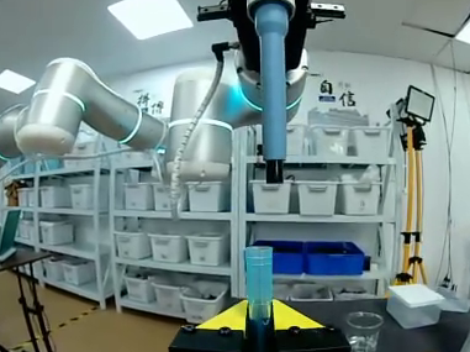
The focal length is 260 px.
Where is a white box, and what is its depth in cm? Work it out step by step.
Pixel: (272, 196)
Opposite edges: (253, 197), (289, 197)
Size in pixels = 289 − 253 = 36 px
True size ≈ 24.9 cm
Depth = focal length × true size / size in pixels = 260 × 24.9 / 36 = 179.8 cm
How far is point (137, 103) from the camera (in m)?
2.60
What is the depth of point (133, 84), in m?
2.62
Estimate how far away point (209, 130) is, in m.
0.35
